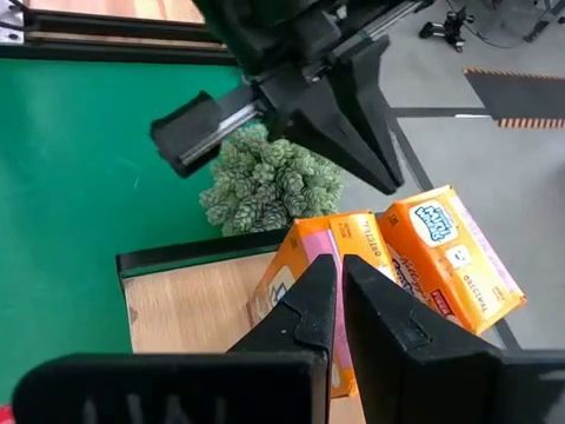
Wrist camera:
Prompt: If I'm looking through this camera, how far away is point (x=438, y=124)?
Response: 203.5 centimetres

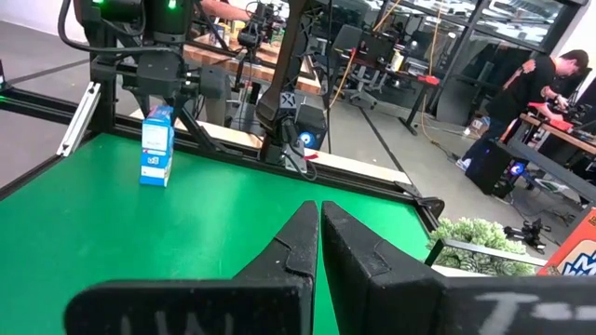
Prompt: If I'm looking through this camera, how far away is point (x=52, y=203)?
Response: 43.8 centimetres

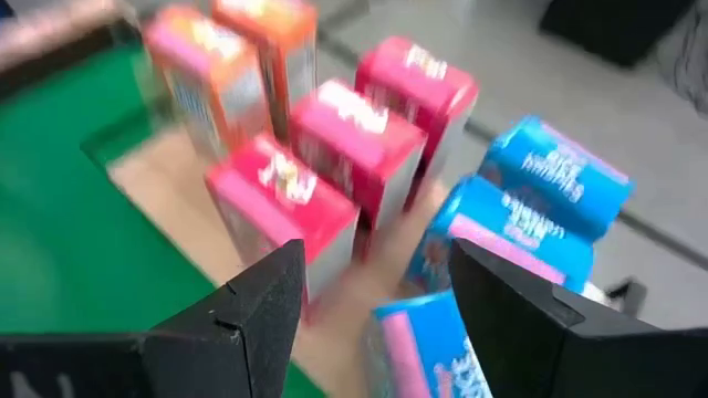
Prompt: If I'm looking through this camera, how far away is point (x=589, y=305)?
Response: 6.7 centimetres

